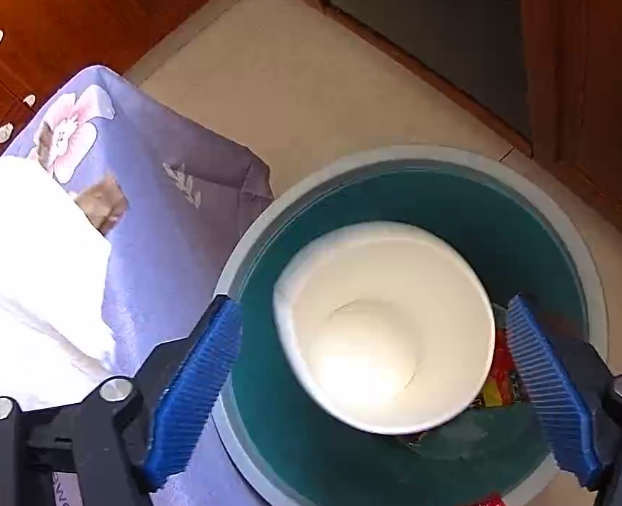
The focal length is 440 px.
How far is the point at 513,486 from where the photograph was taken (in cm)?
17.3

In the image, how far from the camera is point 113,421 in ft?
0.233

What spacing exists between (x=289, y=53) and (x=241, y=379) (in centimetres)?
93.2

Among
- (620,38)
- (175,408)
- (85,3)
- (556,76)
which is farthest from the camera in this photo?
(85,3)

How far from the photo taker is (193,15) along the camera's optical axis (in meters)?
1.216

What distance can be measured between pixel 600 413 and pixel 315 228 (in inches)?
9.93

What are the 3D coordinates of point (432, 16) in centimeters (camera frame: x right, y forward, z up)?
(16.1, 52.6, 32.1)

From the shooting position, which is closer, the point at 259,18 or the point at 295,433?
the point at 295,433

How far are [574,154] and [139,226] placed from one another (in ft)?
1.608

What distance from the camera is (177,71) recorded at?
3.984ft

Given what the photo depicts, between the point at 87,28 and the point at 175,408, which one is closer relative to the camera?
the point at 175,408

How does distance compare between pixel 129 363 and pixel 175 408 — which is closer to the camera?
pixel 175 408

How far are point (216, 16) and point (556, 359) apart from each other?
4.707 ft

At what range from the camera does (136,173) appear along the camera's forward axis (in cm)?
36.6

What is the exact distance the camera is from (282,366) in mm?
321

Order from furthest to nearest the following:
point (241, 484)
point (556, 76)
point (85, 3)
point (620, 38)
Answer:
point (85, 3)
point (556, 76)
point (620, 38)
point (241, 484)

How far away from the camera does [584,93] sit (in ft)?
1.180

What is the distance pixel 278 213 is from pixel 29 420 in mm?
224

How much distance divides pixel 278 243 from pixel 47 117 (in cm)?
34.5

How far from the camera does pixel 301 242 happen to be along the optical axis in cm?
30.8

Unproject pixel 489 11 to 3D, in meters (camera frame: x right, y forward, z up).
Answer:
(0.189, 0.399, 0.259)

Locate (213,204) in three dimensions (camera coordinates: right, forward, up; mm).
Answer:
(-122, 544, 58)

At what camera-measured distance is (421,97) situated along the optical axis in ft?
2.591
